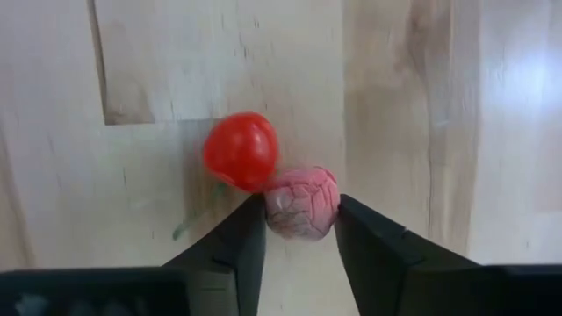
### What's the depth of the pink berry at column 301, row 201 in this frame?
1: 5.7 cm
2: 15.6 cm
3: 9.4 cm
4: 3.4 cm
3

### Who's farther from the camera here, the surface at column 411, row 296 or the surface at column 199, row 211?
1: the surface at column 199, row 211
2: the surface at column 411, row 296
1

### Camera-wise, the surface at column 496, row 101 or the red cherry at column 241, row 151, which is closer?
1: the surface at column 496, row 101
2: the red cherry at column 241, row 151
2

### From the red cherry at column 241, row 151, how far is the pink berry at column 301, row 201? Measure in centimeters.
2.5 cm

### What distance is there between the surface at column 261, row 183 and the surface at column 242, row 162? Measure in centimeters.
1.1 cm

### Where along the depth axis is the surface at column 87, row 173, counting from the camera?
1: 21.8 cm
2: 10.0 cm
2

